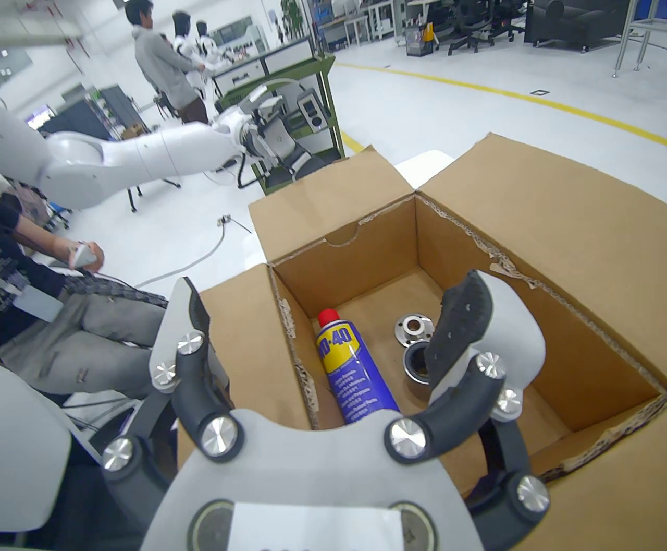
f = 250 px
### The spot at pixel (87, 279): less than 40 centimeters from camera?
No

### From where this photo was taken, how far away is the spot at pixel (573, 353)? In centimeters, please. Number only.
18.9

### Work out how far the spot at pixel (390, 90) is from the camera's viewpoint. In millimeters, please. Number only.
3065

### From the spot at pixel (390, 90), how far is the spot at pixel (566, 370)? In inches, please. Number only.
147.4

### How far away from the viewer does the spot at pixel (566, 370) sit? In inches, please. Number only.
8.0

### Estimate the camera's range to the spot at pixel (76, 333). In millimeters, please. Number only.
714

